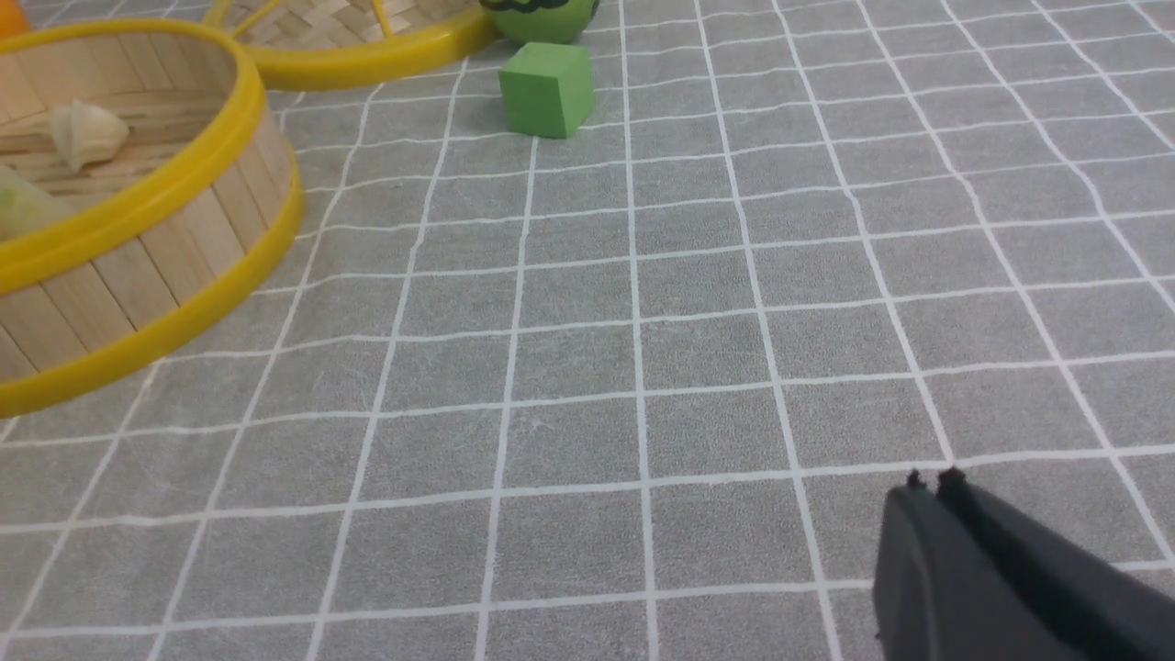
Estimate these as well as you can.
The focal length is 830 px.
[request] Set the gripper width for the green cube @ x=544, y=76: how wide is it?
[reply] 50 millimetres
